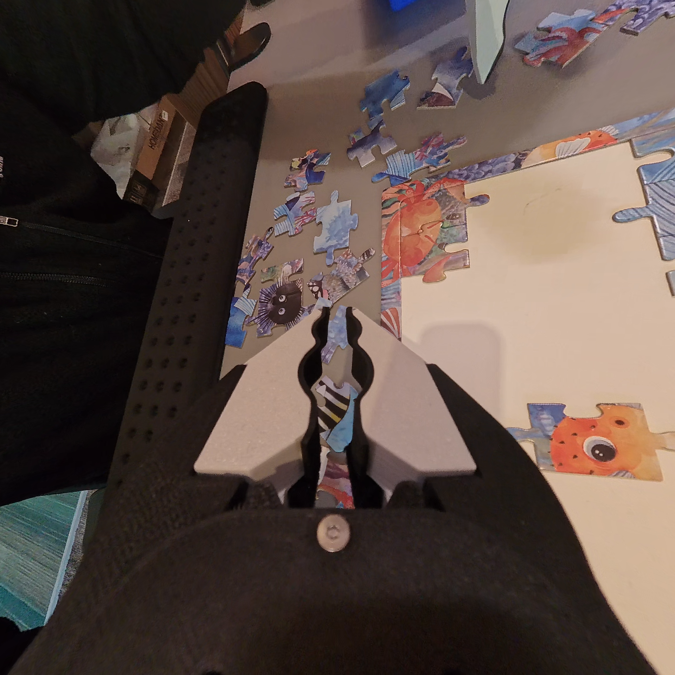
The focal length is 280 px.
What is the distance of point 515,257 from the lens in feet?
0.598

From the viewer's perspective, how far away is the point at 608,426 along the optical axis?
0.142 m

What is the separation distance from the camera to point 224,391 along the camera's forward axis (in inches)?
3.28

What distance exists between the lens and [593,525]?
13.4 centimetres

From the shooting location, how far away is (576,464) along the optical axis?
14.2 cm

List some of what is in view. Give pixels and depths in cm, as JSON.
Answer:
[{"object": "cream puzzle tray", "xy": [547, 328], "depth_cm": 16.4}]

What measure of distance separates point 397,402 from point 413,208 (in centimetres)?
19.0

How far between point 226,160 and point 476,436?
1.192 ft

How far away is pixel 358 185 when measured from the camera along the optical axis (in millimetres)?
252

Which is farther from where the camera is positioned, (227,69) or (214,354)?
(227,69)

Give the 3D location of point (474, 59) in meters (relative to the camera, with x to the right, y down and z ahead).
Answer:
(0.095, -0.193, 0.197)

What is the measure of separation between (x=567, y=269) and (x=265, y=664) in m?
0.213

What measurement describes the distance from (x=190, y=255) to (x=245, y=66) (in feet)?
1.017

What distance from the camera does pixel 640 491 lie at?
0.430ft

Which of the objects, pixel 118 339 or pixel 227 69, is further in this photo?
pixel 227 69

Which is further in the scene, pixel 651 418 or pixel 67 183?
pixel 67 183

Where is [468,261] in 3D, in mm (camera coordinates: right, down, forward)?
(89, -52, 193)

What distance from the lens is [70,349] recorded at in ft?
0.824
